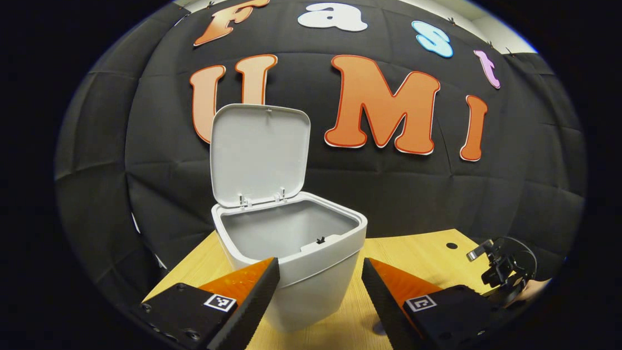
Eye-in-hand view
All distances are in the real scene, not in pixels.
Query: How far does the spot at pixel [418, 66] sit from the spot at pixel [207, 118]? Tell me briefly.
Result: Roughly 74.2 centimetres in a straight line.
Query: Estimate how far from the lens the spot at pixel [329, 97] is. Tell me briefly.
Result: Roughly 46.6 centimetres from the viewpoint.
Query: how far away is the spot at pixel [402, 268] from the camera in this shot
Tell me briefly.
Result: About 45.6 centimetres from the camera.
